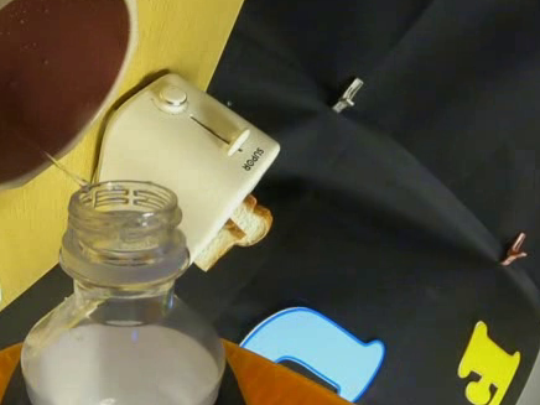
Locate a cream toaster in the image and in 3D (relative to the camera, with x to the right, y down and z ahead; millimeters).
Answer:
[193,148], at (-70, -58, 371)

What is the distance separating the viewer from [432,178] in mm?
1097

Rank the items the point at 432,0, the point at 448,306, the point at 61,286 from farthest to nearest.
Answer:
the point at 448,306 → the point at 432,0 → the point at 61,286

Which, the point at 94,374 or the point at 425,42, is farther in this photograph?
the point at 425,42

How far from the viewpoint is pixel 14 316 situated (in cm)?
48.7

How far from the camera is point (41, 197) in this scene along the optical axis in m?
0.365

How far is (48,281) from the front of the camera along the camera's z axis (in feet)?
1.771

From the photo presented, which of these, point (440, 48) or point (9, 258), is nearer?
point (9, 258)

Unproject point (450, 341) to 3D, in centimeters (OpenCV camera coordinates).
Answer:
(47.7, 38.1, 88.1)

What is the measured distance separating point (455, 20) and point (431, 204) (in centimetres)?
54.9

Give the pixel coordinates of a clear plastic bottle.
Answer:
(121, 358)

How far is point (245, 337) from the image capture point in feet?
2.133

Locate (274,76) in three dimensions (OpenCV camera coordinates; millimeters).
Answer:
(28, -382, 1049)

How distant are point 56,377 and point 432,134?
3.572 feet

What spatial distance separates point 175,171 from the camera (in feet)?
1.210

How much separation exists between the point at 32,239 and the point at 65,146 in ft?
1.194

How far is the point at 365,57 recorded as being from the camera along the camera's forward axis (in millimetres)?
958

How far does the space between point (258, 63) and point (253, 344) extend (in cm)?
79.6

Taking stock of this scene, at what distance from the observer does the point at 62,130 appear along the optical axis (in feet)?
0.396
